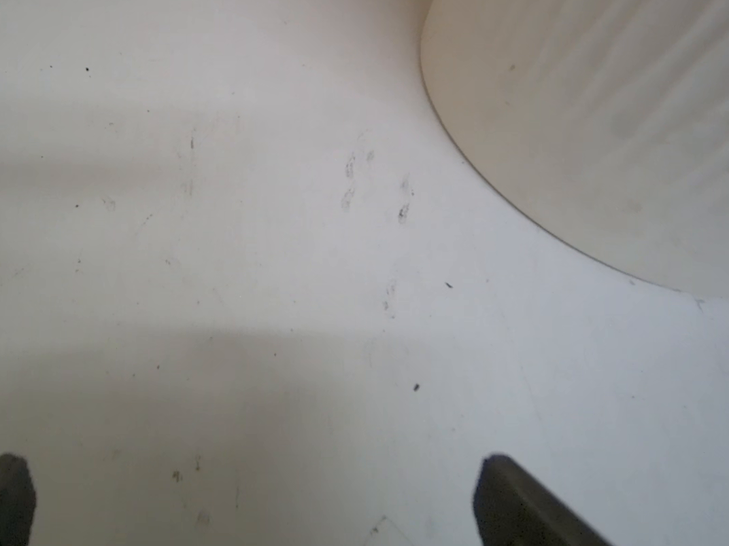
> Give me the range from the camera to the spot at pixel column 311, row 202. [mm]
191 mm.
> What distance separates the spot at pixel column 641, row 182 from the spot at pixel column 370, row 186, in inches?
3.7 in.
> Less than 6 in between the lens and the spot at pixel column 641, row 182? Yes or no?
No.
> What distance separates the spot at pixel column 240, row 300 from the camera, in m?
0.163 m.
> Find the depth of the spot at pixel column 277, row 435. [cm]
14.9 cm.
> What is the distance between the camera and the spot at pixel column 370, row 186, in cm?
20.4 cm.
